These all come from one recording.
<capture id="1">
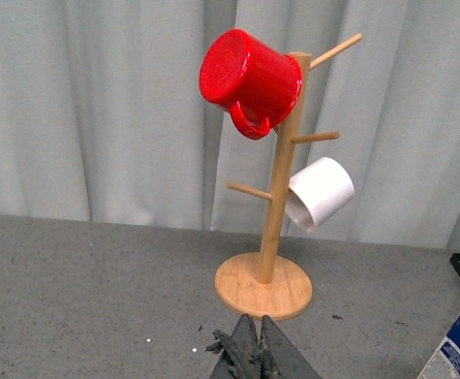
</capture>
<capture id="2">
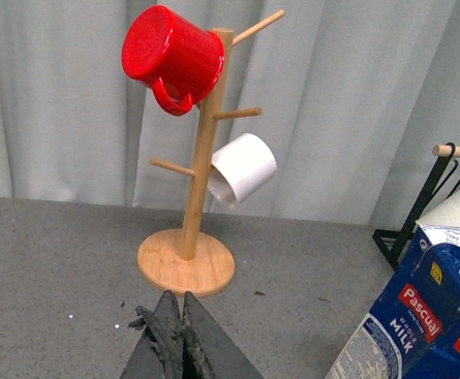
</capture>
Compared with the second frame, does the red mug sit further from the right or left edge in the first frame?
left
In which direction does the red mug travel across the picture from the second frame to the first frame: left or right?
right
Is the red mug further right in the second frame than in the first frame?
no
